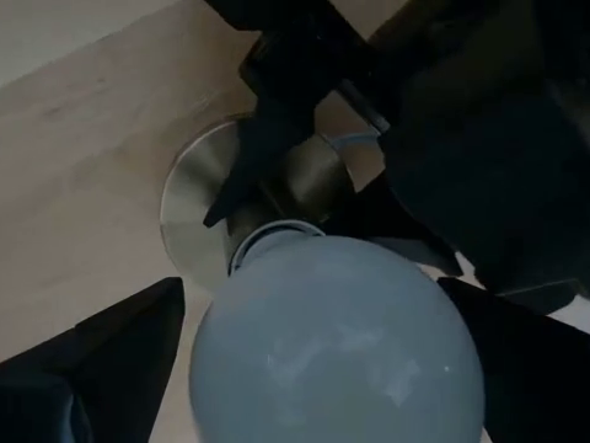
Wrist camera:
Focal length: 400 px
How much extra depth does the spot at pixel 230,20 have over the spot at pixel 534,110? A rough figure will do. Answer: Approximately 0.05 metres.
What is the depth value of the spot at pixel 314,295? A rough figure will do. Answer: The spot at pixel 314,295 sits about 0.07 metres away.
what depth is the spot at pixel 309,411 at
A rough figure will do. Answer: Its depth is about 0.07 metres.
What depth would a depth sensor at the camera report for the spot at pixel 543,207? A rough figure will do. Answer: Depth: 0.08 metres.
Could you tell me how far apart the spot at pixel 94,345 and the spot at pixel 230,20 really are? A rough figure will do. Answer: They're about 0.10 metres apart.
